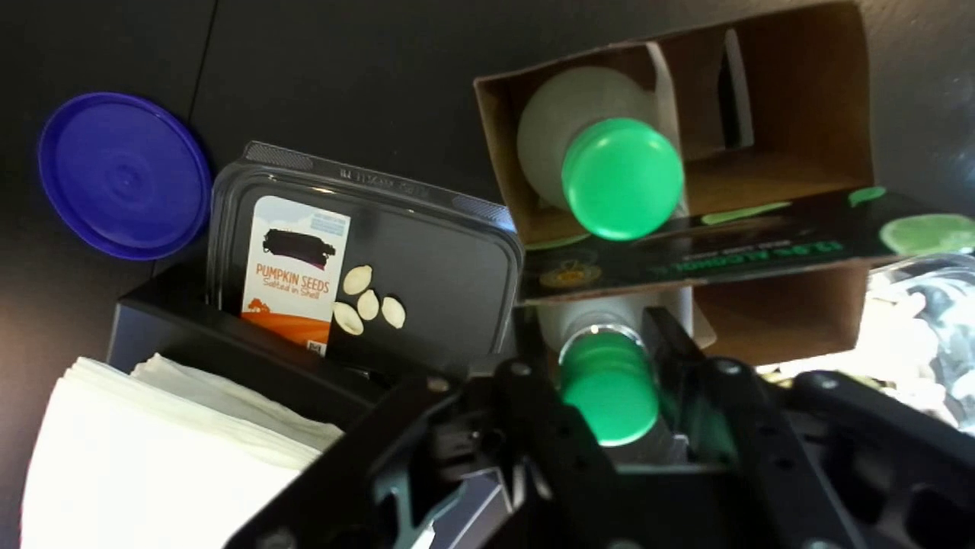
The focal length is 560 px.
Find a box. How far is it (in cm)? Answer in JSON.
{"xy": [763, 77], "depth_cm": 24.6}
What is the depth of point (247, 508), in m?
0.25
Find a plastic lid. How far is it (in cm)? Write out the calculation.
Pixel: (621, 166)
Edge pixels: (583, 132), (660, 224)
Apparent size = sqrt((660 - 583)^2 + (224 - 132)^2) = 120 px
Real size ≈ 2.9 cm
Distance = focal length * real size / apparent size = 560 * 2.9 / 120 = 13.5 cm
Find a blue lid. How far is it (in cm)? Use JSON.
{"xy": [119, 155], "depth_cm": 29.3}
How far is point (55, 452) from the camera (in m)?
0.25
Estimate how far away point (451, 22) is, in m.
0.27
